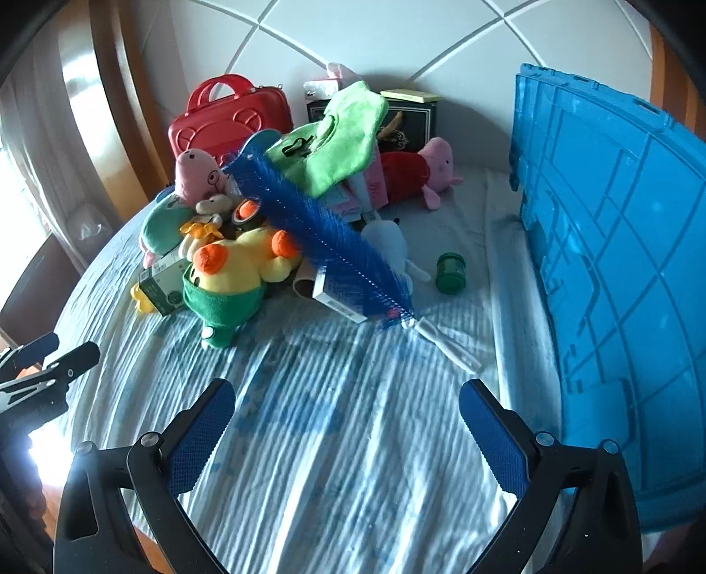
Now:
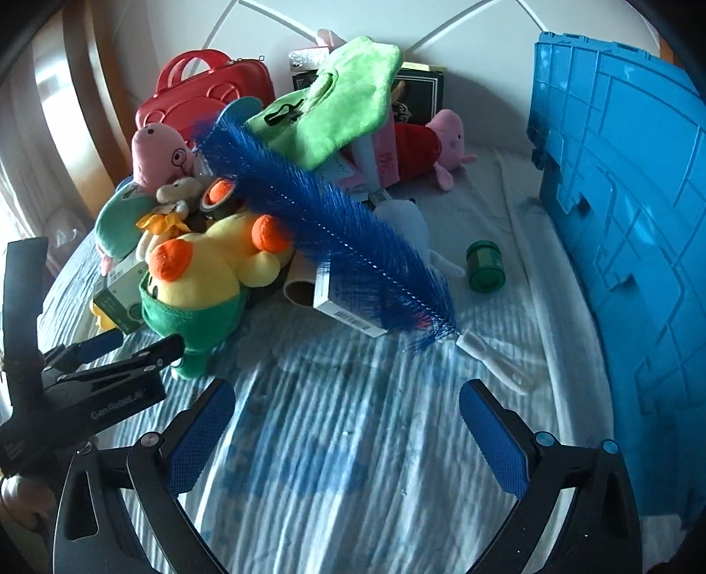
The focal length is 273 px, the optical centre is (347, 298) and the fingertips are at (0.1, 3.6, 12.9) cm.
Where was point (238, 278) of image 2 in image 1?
[260, 275]
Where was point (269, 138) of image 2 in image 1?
[285, 168]
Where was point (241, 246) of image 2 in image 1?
[263, 251]
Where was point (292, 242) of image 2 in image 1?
[301, 251]
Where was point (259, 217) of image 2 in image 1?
[277, 231]
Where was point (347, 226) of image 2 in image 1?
[338, 242]
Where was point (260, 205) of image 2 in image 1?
[277, 222]
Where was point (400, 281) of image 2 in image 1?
[377, 284]
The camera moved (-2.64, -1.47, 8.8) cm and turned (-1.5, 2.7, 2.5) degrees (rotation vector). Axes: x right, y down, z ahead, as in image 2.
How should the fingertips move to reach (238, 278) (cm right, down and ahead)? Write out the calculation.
Same point in image 1: (260, 275)
Lens distortion: small
Corrected for the turn = (260, 275) rotated by (1.5, -2.7, -2.5) degrees = (244, 272)
Disparity in x = 244 - 238 = 6 px, too small to triangulate
Depth ≈ 23.4 cm
Right of the camera ≈ -9.9 cm
Down from the camera ≈ -1.8 cm
Offset = (right, down, depth) - fingertips = (-9.9, -1.8, 23.4) - (0.1, 3.6, 12.9) = (-10.0, -5.4, 10.5) cm
Between the fingers? no
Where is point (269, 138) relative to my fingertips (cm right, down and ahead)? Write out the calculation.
Same point in image 1: (285, 168)
Lens distortion: too large to triangulate
Depth ≈ 24.8 cm
Right of the camera ≈ -8.4 cm
Down from the camera ≈ -17.1 cm
Offset = (right, down, depth) - fingertips = (-8.4, -17.1, 24.8) - (0.1, 3.6, 12.9) = (-8.5, -20.7, 11.9) cm
Between the fingers? no
